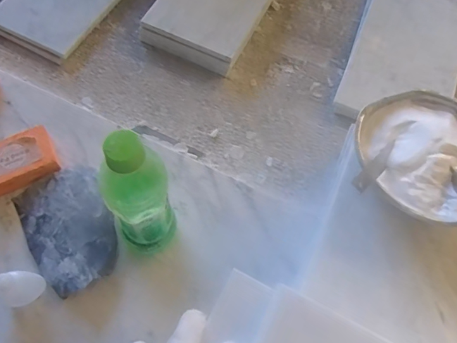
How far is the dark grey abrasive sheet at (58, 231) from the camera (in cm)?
47.6
